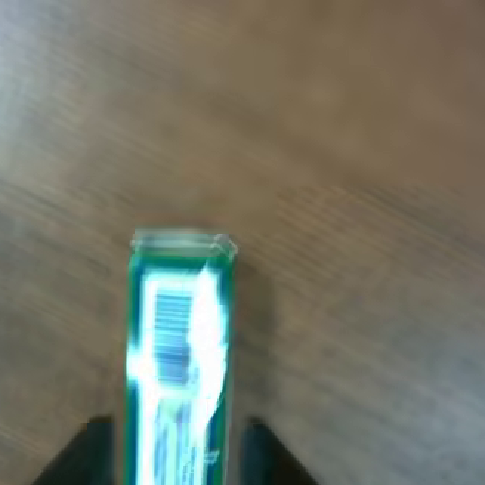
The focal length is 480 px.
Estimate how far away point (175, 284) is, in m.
0.110
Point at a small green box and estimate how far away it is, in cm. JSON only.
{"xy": [184, 260], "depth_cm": 11.1}
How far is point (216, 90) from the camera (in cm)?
13.8
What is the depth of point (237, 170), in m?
0.140
